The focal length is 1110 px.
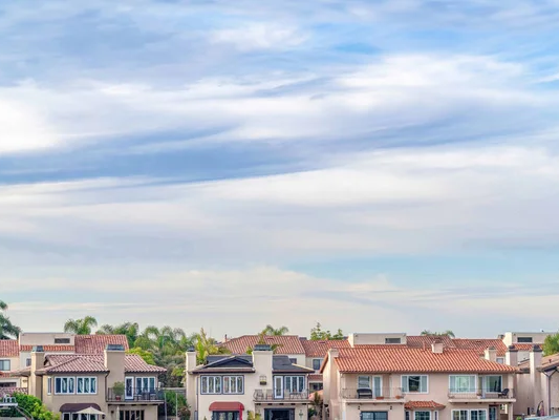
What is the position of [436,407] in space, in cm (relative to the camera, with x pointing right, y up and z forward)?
(1120, -1407, 7933)

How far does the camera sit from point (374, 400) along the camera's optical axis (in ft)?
259

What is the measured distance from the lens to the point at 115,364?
261ft

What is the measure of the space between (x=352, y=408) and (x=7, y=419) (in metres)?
23.8

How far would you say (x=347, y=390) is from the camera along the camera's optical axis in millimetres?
79286

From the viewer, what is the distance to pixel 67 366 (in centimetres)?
7840

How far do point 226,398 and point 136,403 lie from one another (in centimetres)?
636

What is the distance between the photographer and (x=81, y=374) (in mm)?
78278

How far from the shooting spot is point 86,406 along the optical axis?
77469mm

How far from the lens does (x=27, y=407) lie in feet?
244

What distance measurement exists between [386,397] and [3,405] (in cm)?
2658

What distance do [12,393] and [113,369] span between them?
722 centimetres

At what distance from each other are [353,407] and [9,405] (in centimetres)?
2379

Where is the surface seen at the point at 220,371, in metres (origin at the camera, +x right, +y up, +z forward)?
(-4.21, -11.55, 79.85)

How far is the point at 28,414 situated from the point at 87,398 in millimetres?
5378

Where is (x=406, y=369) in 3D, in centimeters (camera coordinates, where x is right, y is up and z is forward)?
(908, -1137, 7975)

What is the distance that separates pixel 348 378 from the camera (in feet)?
261

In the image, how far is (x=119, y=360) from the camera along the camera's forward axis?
7961 cm
